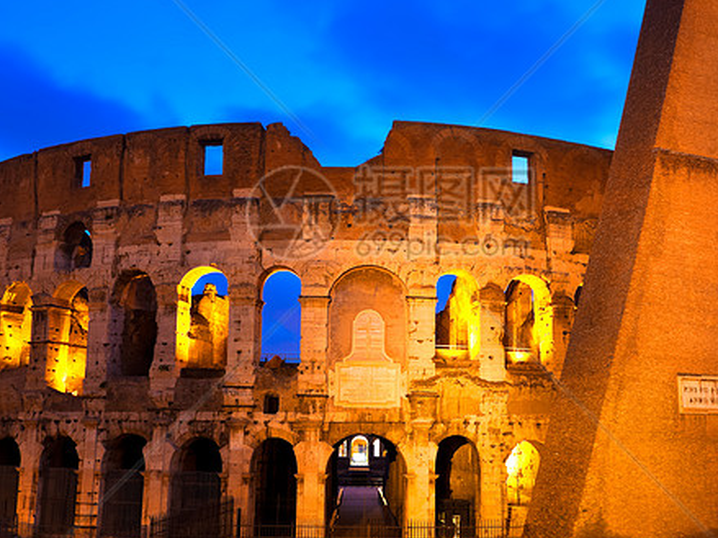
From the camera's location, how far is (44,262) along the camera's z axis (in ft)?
88.5

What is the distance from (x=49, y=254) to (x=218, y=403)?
832 cm

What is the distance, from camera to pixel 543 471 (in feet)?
55.5

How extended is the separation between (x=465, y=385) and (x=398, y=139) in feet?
25.3

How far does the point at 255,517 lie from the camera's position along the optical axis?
2435 cm

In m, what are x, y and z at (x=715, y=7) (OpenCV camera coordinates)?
(8.70, -6.38, 18.44)

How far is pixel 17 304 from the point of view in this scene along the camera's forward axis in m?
28.3

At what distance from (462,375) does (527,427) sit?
250cm

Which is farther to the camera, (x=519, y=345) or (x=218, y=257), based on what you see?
(x=519, y=345)

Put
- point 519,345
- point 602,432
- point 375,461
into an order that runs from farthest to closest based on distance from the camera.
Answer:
point 375,461 > point 519,345 > point 602,432

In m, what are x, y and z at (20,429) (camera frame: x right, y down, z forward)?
(-11.03, 5.18, 26.52)

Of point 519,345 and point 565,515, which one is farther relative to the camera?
point 519,345

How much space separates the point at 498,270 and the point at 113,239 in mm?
12347

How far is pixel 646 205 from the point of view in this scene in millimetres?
16714

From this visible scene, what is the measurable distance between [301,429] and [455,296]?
842cm

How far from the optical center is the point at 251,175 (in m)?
24.4

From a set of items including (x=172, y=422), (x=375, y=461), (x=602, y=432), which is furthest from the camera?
(x=375, y=461)

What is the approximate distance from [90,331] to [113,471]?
4413 millimetres

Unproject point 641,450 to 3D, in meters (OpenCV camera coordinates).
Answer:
(5.74, 3.66, 15.98)

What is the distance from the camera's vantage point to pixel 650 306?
16.4 metres

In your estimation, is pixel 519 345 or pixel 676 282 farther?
pixel 519 345

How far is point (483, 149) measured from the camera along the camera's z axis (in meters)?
24.2

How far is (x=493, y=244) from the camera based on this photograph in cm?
2402
